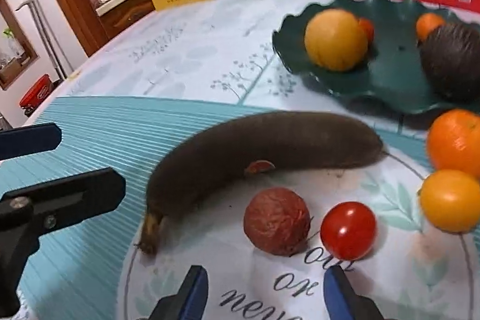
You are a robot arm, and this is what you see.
In this wrist photo, which way must the cherry tomato at <347, 230> be shifted sideways to sit at the horizontal centre?
left
Is the wrinkled brown-red fruit at <276, 221> narrow enough for the robot's fingers, which open to 1.8 cm? Write 1 for yes and 0 for no.
0
Which horizontal direction does the dark green plate at <384, 84> take toward the avocado in this image, right or left?
right
Reply with right or left: which side of the yellow-orange fruit at <336, 33> is the dark overripe banana on in the image?
left
In the photo, does the avocado lie right or left of the wrinkled brown-red fruit at <276, 221>?
right
Moving the avocado toward the wrinkled brown-red fruit at <276, 221>: up or down, as seen in the picture?
down
When the wrinkled brown-red fruit at <276, 221> is the comparison point, does the dark green plate at <384, 84> sit farther from the camera or closer to it?
farther
